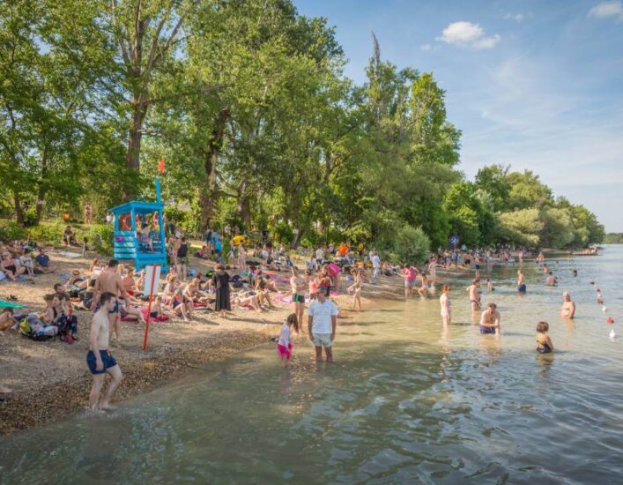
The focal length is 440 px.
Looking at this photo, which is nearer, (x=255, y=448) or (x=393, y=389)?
(x=255, y=448)

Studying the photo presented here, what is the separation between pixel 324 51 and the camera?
4081 centimetres

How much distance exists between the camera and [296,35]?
37487 mm

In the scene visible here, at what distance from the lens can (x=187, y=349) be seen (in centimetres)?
1153

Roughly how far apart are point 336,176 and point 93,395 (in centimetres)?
3413

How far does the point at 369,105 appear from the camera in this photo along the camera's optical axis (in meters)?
40.0

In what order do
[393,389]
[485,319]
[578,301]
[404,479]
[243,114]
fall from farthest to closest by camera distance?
[243,114], [578,301], [485,319], [393,389], [404,479]

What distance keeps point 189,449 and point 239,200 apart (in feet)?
99.3

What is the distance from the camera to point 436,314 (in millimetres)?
19014

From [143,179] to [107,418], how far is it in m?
17.4

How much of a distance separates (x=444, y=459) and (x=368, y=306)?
14.8 meters

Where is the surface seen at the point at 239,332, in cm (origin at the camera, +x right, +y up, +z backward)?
(-226, -280, -1380)

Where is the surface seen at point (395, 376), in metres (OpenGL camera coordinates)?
(1.90, -3.05, -10.07)

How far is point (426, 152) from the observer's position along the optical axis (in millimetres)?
47622

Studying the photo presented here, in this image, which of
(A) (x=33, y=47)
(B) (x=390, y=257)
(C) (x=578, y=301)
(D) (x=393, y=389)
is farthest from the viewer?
(B) (x=390, y=257)

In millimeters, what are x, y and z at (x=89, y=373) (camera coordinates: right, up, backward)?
(-4497, -2651, -8884)

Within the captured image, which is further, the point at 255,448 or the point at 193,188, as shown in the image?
the point at 193,188

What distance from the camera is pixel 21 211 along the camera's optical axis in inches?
893

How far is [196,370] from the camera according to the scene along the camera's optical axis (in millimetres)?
10384

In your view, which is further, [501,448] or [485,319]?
[485,319]

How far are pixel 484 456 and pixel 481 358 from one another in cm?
575

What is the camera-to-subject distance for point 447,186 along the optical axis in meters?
41.4

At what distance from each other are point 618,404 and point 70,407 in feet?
33.3
